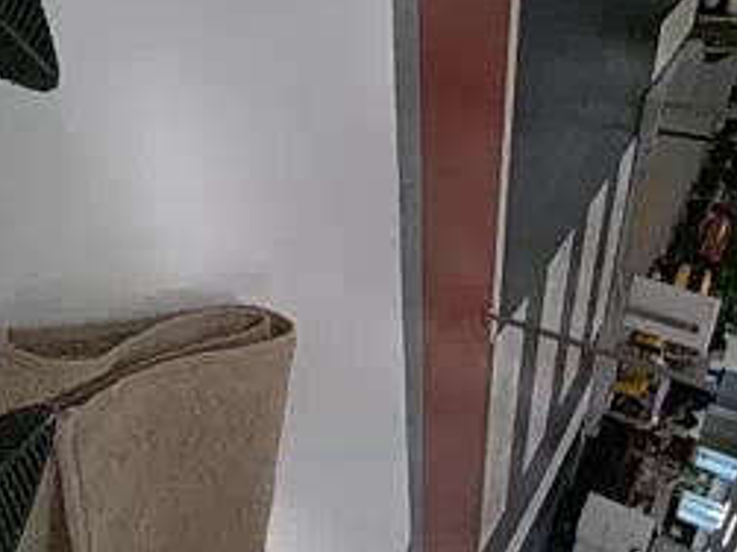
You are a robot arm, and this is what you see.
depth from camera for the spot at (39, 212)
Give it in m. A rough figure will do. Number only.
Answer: 0.3
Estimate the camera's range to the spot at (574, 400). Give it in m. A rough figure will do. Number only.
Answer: 6.7
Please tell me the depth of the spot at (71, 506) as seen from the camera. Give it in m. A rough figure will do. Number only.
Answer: 0.3
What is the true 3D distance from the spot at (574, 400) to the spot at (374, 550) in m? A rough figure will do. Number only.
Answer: 6.3
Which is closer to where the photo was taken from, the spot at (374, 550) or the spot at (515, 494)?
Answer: spot at (374, 550)
